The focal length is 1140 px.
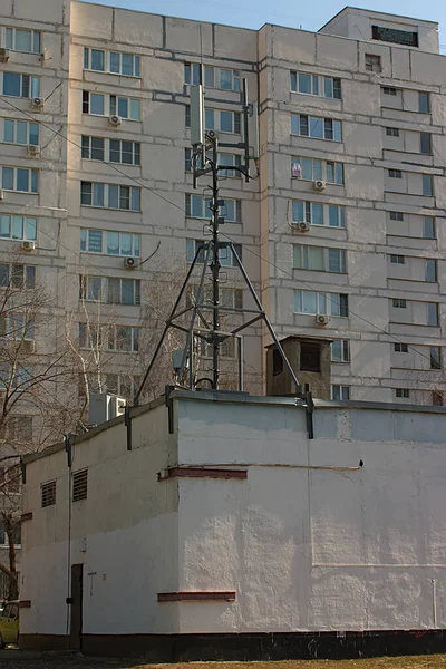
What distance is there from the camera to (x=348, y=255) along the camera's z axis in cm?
6147

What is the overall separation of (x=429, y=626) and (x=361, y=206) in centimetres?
4289

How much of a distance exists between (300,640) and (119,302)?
123 feet

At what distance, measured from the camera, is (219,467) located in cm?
2044

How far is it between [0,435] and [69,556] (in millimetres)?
14589

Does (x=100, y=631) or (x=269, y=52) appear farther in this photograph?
(x=269, y=52)

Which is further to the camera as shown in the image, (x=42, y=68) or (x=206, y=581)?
(x=42, y=68)

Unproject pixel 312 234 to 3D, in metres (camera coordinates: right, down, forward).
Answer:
(4.76, -5.30, 60.78)

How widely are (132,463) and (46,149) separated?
120 ft

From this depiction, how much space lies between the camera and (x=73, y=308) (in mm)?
55188

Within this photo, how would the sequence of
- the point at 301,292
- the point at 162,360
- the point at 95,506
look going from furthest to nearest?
the point at 301,292 → the point at 162,360 → the point at 95,506

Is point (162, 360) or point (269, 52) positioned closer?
point (162, 360)

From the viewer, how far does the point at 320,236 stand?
6103cm

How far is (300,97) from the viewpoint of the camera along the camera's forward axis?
203ft

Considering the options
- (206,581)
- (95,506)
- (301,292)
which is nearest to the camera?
(206,581)

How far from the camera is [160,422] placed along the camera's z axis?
21.1m

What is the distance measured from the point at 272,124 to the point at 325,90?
4.30 metres

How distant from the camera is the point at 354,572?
20953 millimetres

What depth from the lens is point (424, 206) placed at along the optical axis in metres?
63.8

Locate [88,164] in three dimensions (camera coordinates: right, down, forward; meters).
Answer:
(-6.78, -8.59, 57.81)

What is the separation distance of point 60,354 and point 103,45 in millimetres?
18833

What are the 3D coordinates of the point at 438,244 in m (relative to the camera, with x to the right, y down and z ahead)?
(12.04, -5.01, 63.88)

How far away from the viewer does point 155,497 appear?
21016 millimetres
